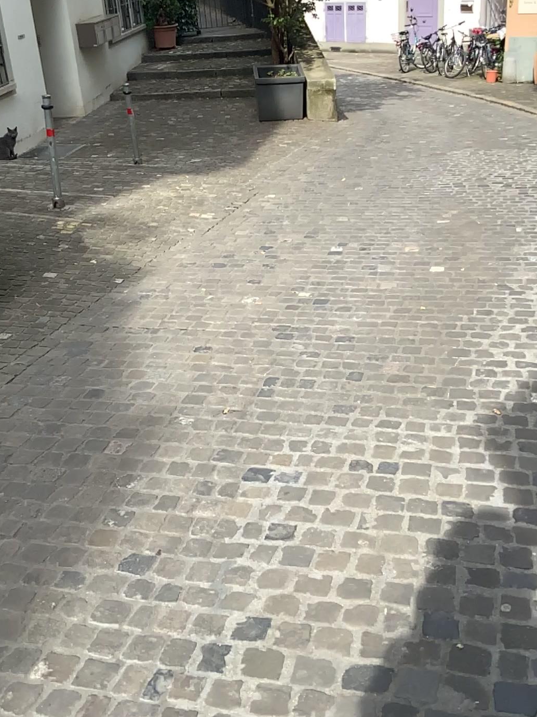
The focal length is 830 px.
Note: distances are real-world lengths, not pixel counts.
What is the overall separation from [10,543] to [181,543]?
52 cm

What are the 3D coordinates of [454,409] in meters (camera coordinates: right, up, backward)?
(0.71, -0.20, -3.16)

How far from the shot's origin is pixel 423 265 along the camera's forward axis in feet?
15.8

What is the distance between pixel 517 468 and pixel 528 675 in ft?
2.97

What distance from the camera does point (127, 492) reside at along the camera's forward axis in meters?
2.80

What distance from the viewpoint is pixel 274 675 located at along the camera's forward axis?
200cm

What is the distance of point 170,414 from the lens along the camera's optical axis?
332cm

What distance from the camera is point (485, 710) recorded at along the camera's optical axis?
1866 millimetres

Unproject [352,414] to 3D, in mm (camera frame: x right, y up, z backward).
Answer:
(326, -212, -3211)

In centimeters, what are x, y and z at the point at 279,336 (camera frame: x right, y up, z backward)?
(5, 11, -400)

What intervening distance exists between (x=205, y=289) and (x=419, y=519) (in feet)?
8.08

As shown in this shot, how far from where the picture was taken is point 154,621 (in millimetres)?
2213

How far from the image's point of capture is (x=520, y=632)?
6.79 feet

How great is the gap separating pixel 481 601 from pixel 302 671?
512 millimetres

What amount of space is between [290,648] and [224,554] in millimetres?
433

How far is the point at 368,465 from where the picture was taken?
2.85 metres

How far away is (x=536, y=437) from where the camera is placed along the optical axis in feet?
9.60
